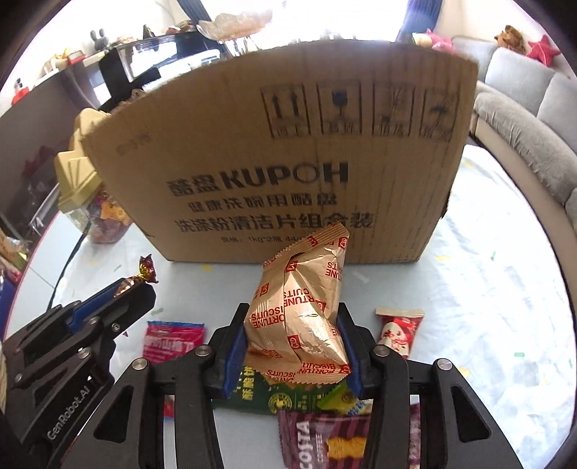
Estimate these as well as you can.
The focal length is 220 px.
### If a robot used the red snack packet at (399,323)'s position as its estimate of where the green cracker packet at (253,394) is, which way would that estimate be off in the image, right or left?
right

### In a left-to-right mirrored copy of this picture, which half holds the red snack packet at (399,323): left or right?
left

